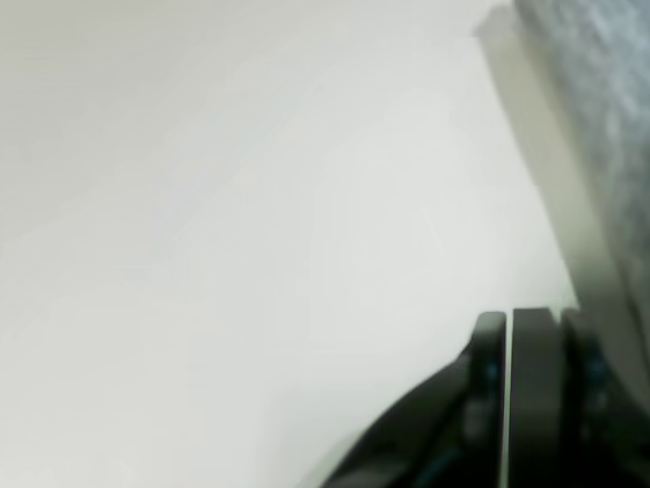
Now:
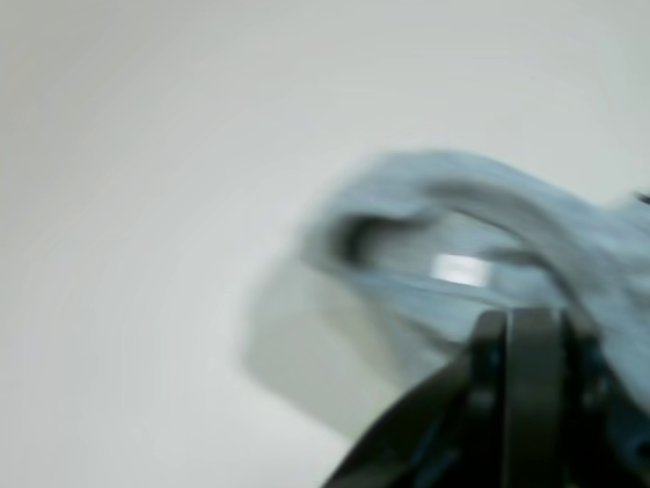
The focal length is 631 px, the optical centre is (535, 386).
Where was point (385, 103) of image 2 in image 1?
out of view
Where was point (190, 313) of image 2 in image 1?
[263, 42]
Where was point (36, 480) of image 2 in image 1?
[108, 241]
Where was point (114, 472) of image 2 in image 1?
[192, 237]
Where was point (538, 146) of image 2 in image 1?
out of view
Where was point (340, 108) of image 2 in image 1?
out of view
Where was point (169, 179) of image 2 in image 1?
out of view
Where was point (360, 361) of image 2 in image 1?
[471, 113]
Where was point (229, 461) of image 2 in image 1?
[320, 231]
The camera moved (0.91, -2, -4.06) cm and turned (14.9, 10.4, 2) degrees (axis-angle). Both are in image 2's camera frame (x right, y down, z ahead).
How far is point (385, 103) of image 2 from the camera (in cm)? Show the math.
Same point in image 1: out of view, so can't triangulate
Estimated depth ≈ 26.2 cm
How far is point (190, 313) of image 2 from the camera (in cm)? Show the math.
Same point in image 1: (263, 42)
Lens distortion: small
Corrected for the turn = (263, 42) rotated by (-14.9, -10.4, -2) degrees = (142, 221)
Disparity in y = 221 - 313 = -92 px
Pixels from centre = 221 - 386 = -165 px
Depth = (focal length * move down - pixels from centre * move ahead) / disparity = (631 * (-2) - (-165) * (-4.06)) / (-92) = (-1262 - 669.9) / (-92) = -1931.9 / (-92) = 21.0 cm
